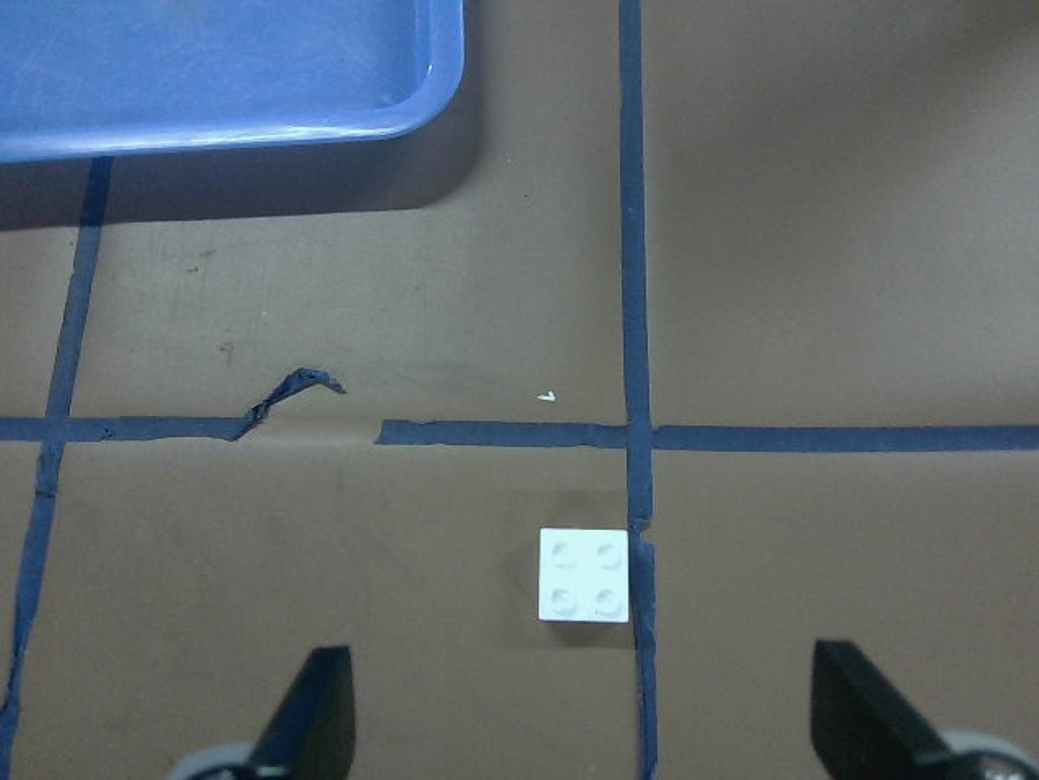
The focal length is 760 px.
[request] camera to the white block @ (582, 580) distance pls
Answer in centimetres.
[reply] around 26.8 cm
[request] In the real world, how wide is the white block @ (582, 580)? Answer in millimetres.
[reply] around 31 mm
